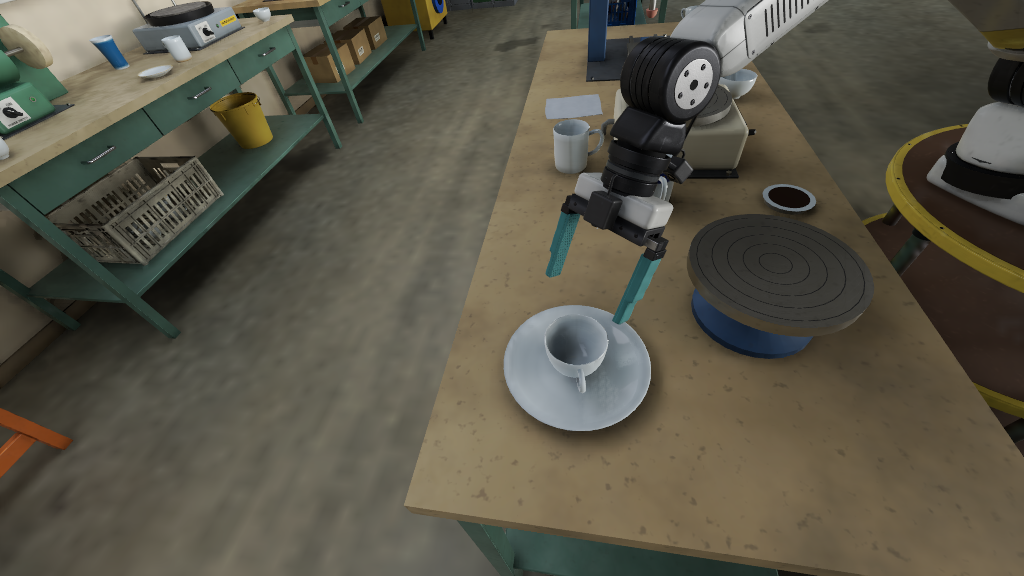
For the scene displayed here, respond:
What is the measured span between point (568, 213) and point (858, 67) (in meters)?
4.038

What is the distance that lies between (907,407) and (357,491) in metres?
1.409

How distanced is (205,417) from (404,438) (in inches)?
32.97

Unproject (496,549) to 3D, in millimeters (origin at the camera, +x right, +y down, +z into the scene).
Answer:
(-28, 475, 724)

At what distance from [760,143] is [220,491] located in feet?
6.405

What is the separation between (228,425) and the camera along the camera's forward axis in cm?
154.3

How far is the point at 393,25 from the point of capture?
15.468ft

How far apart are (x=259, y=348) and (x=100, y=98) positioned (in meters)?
1.243

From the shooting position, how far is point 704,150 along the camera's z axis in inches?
33.29

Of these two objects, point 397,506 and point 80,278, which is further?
point 80,278

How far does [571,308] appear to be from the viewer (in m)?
0.634

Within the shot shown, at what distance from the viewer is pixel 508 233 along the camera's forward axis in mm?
811

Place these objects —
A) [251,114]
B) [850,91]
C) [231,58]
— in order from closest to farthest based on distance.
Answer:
[231,58]
[251,114]
[850,91]

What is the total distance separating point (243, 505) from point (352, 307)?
864mm

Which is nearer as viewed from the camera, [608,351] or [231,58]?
[608,351]

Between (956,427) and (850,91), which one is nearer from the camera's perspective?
(956,427)

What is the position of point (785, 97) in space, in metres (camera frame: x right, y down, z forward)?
(1.991, -1.387, 2.902)

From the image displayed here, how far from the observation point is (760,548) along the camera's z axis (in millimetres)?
418

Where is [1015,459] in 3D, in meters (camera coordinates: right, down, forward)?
(0.569, 0.194, 0.450)

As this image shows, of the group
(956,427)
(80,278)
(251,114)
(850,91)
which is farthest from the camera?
(850,91)

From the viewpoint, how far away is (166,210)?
208.9 centimetres

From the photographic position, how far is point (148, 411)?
162.2cm

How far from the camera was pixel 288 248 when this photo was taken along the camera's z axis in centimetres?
226.9
